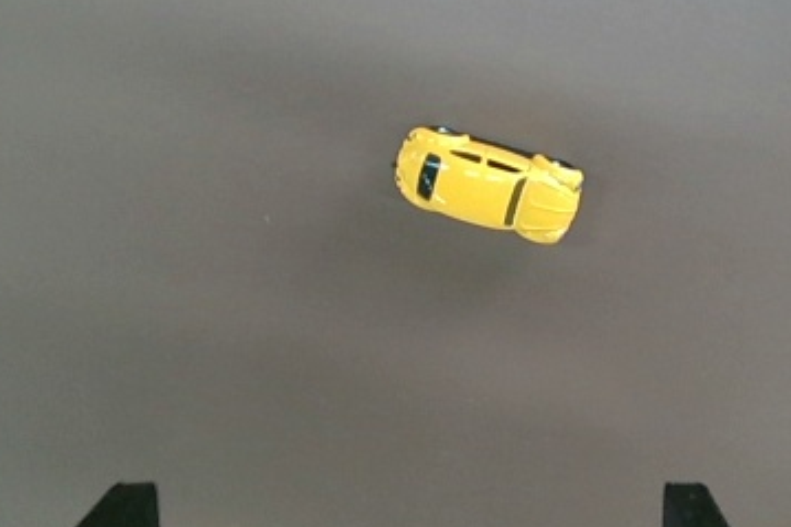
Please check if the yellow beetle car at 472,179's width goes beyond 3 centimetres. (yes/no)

Yes.

